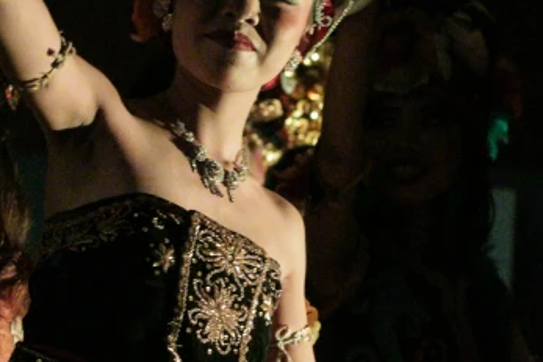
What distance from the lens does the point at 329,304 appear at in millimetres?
6222

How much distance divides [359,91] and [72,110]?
7.73 ft

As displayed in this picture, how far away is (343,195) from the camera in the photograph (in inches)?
242

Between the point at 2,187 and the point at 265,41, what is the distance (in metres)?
1.55

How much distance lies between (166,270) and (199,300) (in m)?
0.07

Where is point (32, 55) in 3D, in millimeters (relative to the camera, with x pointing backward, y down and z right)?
(-3520, -137, -263)

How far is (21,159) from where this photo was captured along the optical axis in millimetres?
6837

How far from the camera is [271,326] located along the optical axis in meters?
4.11

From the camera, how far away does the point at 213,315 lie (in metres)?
3.72

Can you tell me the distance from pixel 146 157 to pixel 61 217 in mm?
133

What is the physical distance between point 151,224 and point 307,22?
562 millimetres

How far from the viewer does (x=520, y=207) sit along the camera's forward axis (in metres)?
8.01

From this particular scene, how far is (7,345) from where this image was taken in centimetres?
503

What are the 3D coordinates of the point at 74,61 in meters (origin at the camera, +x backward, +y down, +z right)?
(-3.64, -0.14, -0.22)

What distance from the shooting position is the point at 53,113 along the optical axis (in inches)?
143

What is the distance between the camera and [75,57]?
367 cm

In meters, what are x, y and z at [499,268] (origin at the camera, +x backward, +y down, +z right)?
(-7.29, 0.20, 0.52)
